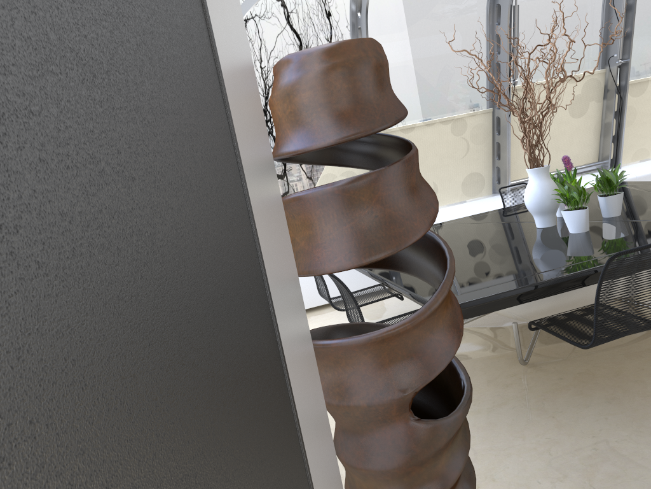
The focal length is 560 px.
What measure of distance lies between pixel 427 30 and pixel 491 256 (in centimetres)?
338

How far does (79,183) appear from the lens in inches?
8.6

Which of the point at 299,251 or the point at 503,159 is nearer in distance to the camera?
the point at 299,251

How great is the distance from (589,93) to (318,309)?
4.08 m

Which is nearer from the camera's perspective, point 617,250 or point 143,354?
point 143,354

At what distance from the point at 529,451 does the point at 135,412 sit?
112 inches

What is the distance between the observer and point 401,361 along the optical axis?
145 centimetres

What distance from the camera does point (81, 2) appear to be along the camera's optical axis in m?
0.25

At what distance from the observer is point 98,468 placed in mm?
192

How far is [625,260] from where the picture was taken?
2.46 m

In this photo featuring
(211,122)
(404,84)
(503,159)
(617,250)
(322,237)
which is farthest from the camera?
(503,159)

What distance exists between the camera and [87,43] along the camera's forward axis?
0.25 meters

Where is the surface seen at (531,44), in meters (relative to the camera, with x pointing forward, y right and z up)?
(6.30, 2.30, 2.23)

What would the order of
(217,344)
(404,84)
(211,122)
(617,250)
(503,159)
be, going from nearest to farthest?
(217,344) < (211,122) < (617,250) < (404,84) < (503,159)

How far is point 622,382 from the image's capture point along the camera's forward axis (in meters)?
3.17

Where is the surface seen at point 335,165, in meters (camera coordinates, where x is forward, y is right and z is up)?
(1.78, 0.03, 0.25)

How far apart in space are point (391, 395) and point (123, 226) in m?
1.28

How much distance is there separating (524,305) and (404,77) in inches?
141

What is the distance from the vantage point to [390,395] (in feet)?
4.72

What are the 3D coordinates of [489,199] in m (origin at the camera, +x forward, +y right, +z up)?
(6.55, 1.90, 0.52)

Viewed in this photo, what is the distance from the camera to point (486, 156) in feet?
21.7

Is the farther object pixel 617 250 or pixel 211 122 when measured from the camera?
pixel 617 250

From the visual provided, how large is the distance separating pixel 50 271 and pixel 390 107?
133cm
